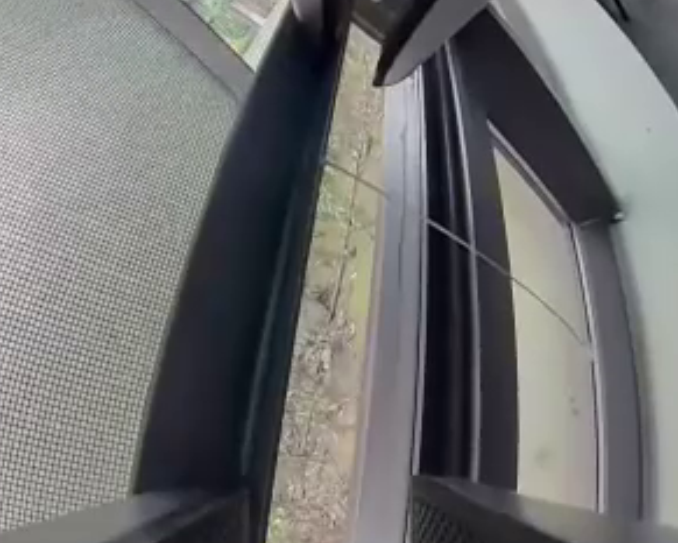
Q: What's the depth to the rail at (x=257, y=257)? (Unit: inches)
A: I'd estimate 4.5 in.
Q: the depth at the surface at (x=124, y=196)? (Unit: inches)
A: It's roughly 14.4 in from the lens.
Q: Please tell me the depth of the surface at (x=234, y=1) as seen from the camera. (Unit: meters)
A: 0.441 m, roughly.
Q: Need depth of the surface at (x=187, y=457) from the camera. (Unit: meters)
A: 0.086 m, roughly.
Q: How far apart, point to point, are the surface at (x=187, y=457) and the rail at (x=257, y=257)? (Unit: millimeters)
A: 66 mm
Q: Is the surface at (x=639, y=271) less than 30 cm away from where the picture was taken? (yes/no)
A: No
